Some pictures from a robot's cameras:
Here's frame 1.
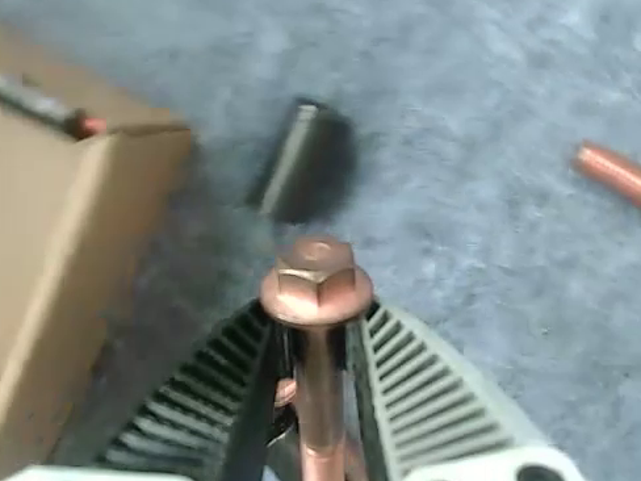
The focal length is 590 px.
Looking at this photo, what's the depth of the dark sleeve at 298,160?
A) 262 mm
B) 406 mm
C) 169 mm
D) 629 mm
C)
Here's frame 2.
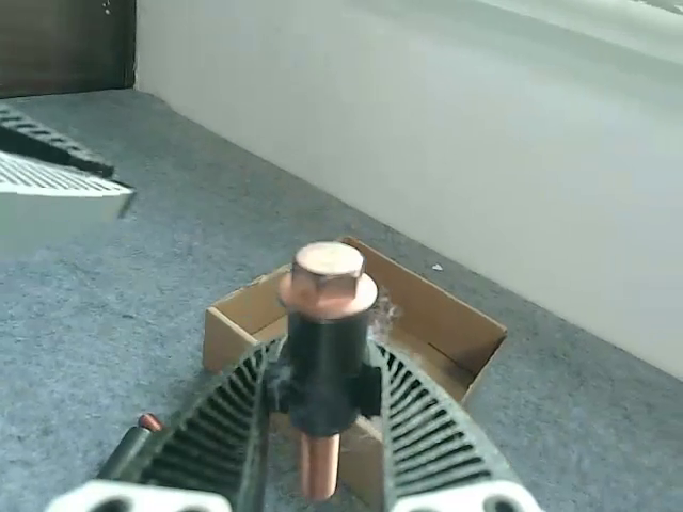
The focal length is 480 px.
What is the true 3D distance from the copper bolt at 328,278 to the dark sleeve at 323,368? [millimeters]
21 mm.
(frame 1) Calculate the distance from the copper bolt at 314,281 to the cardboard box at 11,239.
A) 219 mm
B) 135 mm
B)
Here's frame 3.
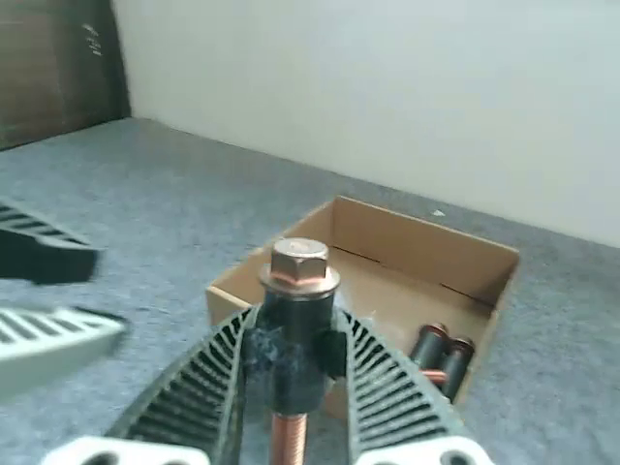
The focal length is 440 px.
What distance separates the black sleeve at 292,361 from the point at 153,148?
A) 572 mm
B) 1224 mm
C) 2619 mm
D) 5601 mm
A)
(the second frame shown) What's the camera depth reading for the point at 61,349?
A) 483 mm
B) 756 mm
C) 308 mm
C)
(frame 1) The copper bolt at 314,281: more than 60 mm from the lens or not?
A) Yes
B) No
A)
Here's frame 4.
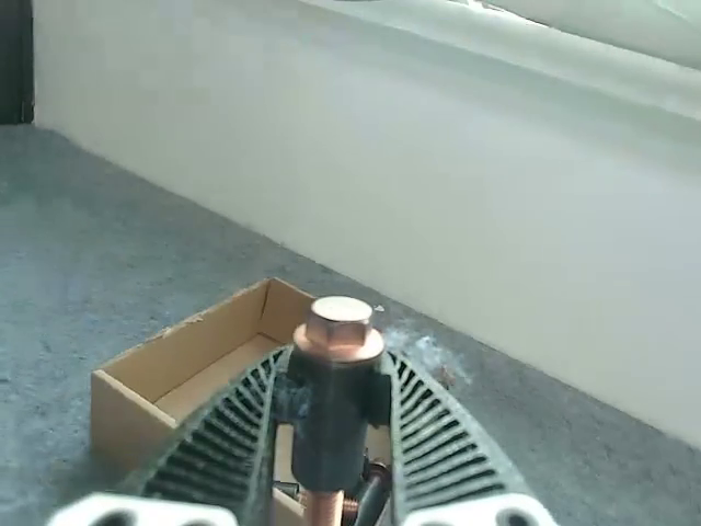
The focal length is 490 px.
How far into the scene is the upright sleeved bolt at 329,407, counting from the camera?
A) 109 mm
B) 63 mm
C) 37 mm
A)
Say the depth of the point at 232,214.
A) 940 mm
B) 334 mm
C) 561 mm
C)
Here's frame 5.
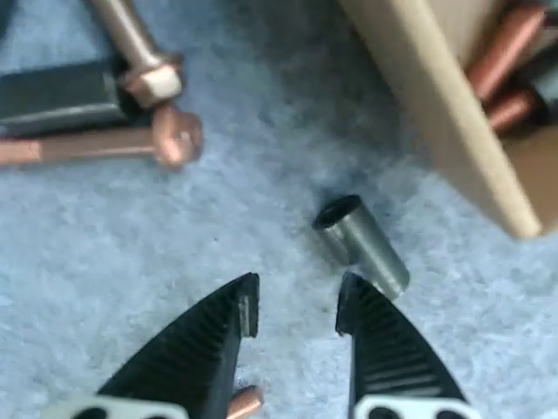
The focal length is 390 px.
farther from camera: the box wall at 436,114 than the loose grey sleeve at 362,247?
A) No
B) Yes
A)
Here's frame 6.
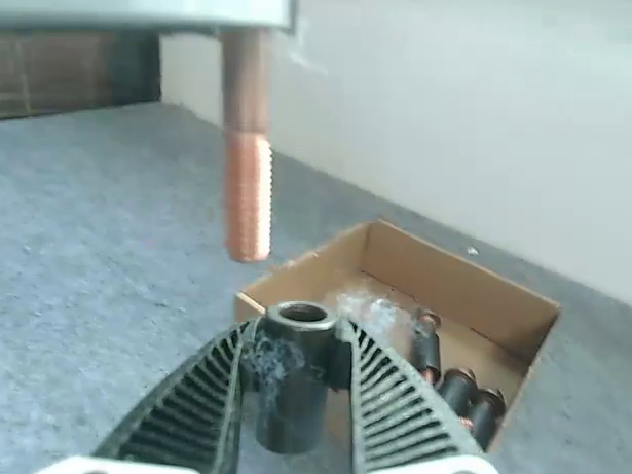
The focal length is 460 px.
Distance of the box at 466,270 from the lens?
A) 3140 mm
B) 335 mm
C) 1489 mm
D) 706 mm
B)
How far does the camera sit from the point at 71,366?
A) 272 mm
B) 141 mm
A)
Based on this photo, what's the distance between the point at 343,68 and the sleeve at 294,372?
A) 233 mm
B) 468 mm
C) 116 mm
B)
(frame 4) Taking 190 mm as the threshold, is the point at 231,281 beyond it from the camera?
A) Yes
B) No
A)
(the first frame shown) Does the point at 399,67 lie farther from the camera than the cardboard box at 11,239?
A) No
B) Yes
A)
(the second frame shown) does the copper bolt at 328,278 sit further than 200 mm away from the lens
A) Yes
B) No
B)
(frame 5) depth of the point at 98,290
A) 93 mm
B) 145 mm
B)
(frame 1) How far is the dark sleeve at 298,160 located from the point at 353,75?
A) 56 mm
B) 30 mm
B)
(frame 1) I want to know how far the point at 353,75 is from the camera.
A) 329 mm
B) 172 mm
B)
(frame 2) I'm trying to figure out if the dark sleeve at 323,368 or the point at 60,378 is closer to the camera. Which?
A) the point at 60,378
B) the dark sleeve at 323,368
B)
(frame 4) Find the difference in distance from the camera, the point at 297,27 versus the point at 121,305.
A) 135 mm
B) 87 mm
B)
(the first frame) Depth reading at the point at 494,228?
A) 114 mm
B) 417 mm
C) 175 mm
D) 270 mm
C)
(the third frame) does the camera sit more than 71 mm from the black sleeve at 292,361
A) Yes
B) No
A)
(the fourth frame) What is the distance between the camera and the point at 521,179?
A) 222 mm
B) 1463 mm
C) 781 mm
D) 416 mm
D)
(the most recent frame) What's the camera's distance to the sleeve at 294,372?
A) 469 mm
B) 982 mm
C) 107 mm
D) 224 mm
C)
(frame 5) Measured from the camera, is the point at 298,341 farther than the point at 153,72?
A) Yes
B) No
A)
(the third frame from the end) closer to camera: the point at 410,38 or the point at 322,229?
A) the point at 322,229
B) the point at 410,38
B)
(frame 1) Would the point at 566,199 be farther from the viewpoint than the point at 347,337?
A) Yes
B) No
A)
